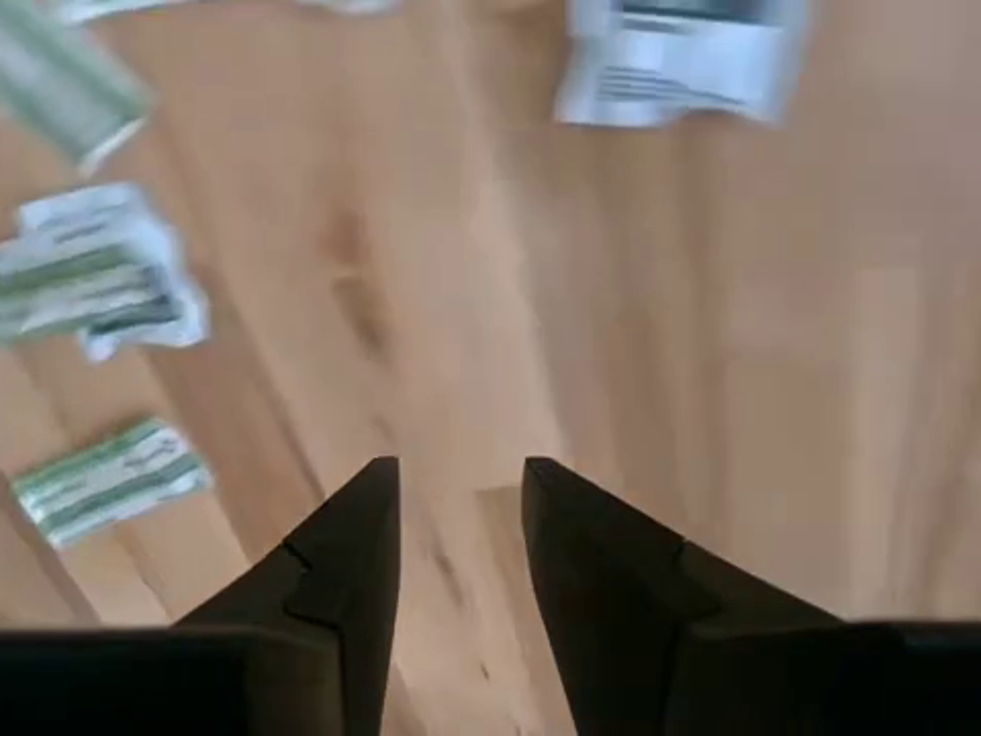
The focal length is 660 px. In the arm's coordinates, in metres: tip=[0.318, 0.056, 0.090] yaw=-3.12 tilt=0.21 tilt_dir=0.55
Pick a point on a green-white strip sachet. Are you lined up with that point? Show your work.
Green-white strip sachet: pixel (142, 469)
Where the gripper would land: (504, 282)
Error right in the picture ≈ -0.129 m
Error up in the picture ≈ -0.080 m
Picture right, in the arm's axes = (cos(yaw), sin(yaw)) = (cos(-3.12), sin(-3.12)) = (-1.000, -0.022)
Picture up, in the arm's axes = (-sin(yaw), cos(yaw)) = (0.022, -1.000)
Move = error right × picture right + error up × picture up = -0.129 × (-1.000, -0.022) + (-0.080) × (0.022, -1.000) = (0.127, 0.083) m
Goal = tip + move = (0.318, 0.056) + (0.127, 0.083) = (0.445, 0.139) m
Length of the move = √(0.127² + 0.083²) = 0.152 m
Lined up (within 0.02 m)? 0.152 ≥ 0.02, so no
